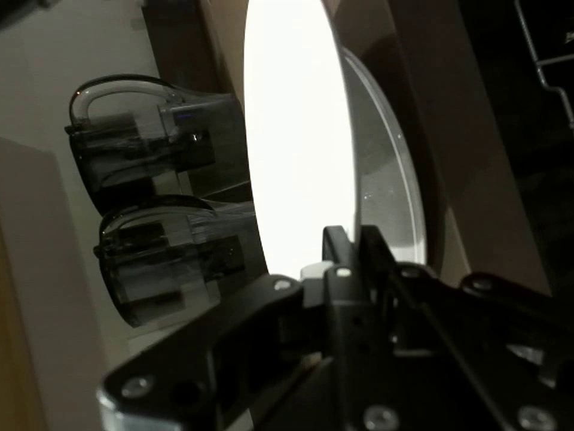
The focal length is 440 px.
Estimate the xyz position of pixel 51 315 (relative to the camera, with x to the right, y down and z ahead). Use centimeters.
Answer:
(-41.2, 17.4, 75.7)

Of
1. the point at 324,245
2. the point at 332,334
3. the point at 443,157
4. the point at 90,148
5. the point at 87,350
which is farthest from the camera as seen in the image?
the point at 87,350

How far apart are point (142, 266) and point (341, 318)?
22.58 inches

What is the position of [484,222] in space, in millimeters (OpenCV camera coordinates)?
(98, 4, 222)

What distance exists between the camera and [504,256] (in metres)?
0.222

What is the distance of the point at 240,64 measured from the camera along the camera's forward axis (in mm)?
619

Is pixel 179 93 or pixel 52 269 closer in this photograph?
pixel 179 93

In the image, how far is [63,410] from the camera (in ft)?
2.439

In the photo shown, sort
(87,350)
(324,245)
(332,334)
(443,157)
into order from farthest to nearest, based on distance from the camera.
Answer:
(87,350)
(443,157)
(324,245)
(332,334)

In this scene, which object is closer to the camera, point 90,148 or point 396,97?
point 396,97

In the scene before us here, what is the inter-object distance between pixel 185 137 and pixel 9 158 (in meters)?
0.346

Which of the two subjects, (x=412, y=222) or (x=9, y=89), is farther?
(x=9, y=89)

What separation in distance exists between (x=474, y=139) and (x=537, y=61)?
173 millimetres

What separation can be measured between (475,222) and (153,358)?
0.590 feet

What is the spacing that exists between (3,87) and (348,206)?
2.788 feet

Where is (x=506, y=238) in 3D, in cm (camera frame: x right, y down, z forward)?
(11.0, 1.2, 22.4)

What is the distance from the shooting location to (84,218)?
78.7 centimetres

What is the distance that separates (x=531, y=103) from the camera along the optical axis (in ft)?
1.114

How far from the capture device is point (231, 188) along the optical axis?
0.748 metres

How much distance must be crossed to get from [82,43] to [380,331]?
2.972 feet

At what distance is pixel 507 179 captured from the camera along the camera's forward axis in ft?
0.747

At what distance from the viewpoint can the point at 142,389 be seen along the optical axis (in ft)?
0.272

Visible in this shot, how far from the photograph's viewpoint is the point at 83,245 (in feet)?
2.563
